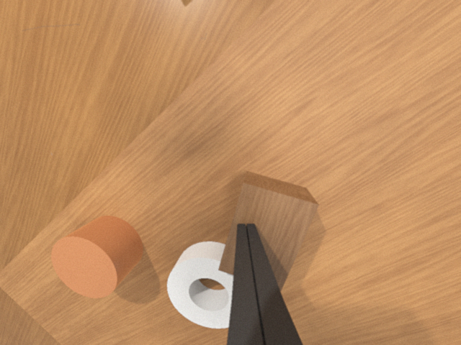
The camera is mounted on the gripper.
Q1. what is distance of the cylinder near (97, 256) to the camera
A1. 13.0 cm

Q2. Is the gap between the camera and the block near (273, 220) smaller than 5.4 cm? (Y/N)
A2. N

Q3. Tell me if pixel (228, 131) is nearer to the camera than 6 cm. (Y/N)
A3. N

Q4. Which sits further from the lens, pixel (301, 274) or pixel (300, 192)?
A4. Pixel (301, 274)

